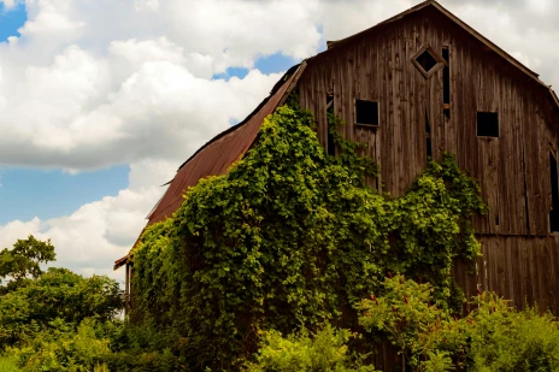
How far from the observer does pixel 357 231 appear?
21.0 metres

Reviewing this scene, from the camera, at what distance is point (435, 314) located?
1993 cm

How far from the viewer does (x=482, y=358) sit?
60.9 ft

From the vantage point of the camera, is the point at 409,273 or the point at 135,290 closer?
the point at 409,273

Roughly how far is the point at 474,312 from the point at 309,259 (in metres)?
4.55

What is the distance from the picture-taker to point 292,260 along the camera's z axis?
19.9 metres

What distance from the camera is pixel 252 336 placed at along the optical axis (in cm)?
1942

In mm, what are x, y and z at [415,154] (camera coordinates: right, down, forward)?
(3781, -874, 22337)

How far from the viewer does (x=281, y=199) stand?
66.1 ft

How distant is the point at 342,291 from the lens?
20.7m

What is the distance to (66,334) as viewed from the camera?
24288 millimetres

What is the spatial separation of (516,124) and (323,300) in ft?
26.5

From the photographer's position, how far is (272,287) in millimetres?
19720

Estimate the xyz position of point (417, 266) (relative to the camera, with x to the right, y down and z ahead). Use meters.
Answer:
(3.72, 2.17, 21.47)

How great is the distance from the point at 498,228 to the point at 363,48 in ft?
20.8

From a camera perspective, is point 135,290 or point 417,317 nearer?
point 417,317

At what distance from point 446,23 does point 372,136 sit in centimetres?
420

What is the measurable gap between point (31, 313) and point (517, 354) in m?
17.8

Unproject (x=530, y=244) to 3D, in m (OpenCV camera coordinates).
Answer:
(7.24, 1.70, 22.83)

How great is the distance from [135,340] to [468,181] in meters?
10.4
